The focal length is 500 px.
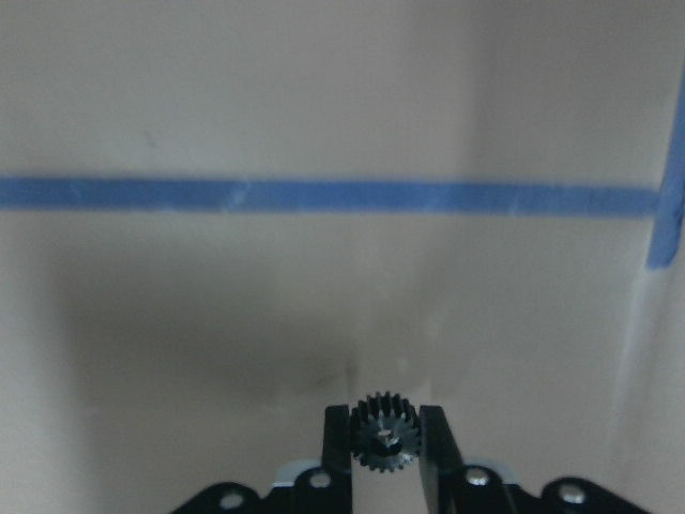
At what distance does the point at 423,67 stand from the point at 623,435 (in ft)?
0.497

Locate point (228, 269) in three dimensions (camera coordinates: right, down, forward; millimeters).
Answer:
(-38, 3, 160)

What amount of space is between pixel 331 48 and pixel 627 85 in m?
0.090

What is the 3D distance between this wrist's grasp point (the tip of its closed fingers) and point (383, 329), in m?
0.035

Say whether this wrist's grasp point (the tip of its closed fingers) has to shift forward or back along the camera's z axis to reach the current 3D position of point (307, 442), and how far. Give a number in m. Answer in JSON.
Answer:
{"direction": "forward", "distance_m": 0.019}

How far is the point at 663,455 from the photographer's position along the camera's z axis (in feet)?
0.618

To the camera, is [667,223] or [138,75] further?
[667,223]

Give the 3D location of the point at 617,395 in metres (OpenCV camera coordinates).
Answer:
(0.099, 0.050, 0.180)

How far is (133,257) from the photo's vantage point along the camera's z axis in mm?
157

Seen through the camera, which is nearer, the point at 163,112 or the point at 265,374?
the point at 163,112

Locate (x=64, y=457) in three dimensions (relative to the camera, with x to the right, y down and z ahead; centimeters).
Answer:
(-10.0, 7.1, 17.6)

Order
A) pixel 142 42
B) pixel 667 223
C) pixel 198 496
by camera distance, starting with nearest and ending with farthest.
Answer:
pixel 198 496
pixel 142 42
pixel 667 223

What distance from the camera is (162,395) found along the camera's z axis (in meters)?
0.171

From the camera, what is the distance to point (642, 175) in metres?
0.158

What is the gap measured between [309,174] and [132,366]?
0.089 metres

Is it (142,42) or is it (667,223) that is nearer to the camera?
(142,42)

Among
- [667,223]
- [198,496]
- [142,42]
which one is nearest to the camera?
[198,496]

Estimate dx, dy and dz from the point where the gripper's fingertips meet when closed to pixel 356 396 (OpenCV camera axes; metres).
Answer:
(-0.008, -0.009, 0.015)

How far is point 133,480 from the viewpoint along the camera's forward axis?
180 millimetres

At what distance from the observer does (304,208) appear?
0.509ft

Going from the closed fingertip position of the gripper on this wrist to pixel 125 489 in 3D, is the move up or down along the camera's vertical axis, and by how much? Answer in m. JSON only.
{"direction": "down", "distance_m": 0.027}

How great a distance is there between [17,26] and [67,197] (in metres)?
0.049

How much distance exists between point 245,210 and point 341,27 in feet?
0.199

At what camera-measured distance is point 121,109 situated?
0.145m

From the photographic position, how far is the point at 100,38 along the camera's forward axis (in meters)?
0.139

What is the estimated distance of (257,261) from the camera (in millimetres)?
159
